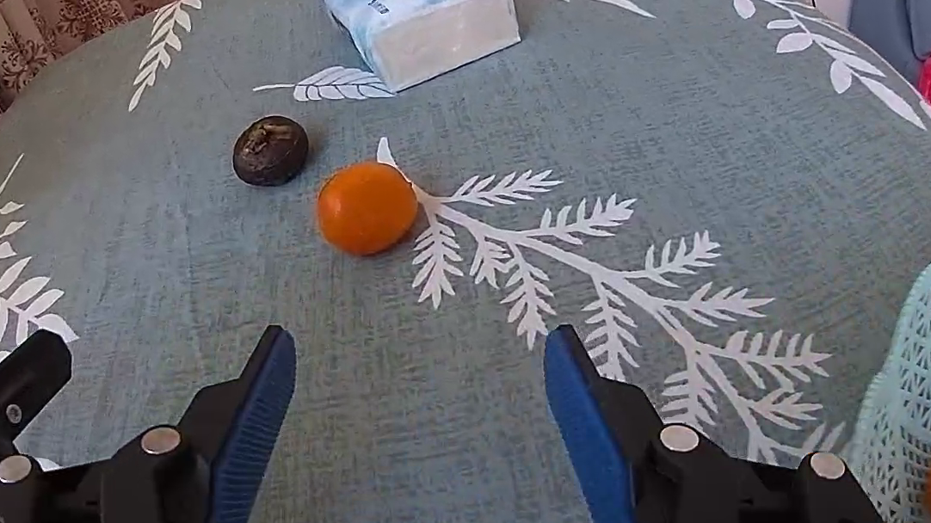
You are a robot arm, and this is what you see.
Suppose the soft tissue pack gets packed so it sits right over the dark brown round fruit @ (271, 150). In the photo, does the soft tissue pack move left or right?
Answer:
left
Tapping the soft tissue pack on its right side as the camera sees it: will that move the soft tissue pack away from the dark brown round fruit @ (271, 150)?
Answer:
no
To drag a selection box from the center of the soft tissue pack to the center of the orange @ (368, 209) in top-origin pixel coordinates, would the y displacement be positive or negative?
Answer:
positive
